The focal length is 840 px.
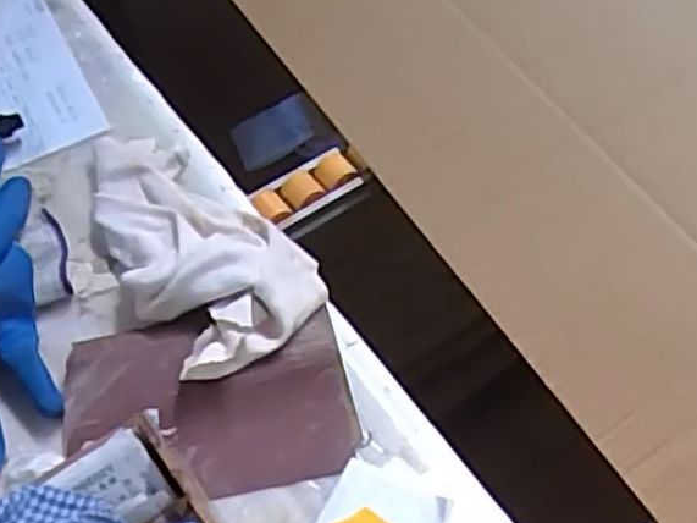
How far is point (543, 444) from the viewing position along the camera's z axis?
92.0 centimetres

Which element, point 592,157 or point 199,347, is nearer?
point 199,347

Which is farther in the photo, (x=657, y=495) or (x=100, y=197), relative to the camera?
(x=100, y=197)

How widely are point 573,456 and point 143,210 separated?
56.1 centimetres

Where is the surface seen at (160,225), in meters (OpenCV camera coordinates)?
(-0.119, -0.023, 0.543)

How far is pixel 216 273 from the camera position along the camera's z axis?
1.633ft

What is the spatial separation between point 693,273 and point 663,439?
10.7 centimetres

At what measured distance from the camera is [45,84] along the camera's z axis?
2.051 feet

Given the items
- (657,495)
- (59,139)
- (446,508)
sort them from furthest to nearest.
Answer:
(59,139) → (657,495) → (446,508)

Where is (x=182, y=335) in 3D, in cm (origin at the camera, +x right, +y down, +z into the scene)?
(-9.7, 4.3, 50.2)

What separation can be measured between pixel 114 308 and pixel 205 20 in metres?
0.40

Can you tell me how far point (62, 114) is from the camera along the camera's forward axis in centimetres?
61.9

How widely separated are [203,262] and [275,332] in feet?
0.20

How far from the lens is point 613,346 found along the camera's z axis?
1.704ft

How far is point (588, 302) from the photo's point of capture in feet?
1.77

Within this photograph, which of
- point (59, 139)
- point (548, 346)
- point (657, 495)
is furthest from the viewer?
point (59, 139)

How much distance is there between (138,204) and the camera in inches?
21.72

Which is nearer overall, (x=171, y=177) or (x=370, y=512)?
(x=370, y=512)

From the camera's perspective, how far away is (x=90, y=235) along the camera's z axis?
22.16 inches

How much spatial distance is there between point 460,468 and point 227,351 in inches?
5.80

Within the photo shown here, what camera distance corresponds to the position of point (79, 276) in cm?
54.9

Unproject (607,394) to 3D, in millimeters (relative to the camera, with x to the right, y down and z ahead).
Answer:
(159, 82, 508)

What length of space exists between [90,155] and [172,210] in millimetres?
93
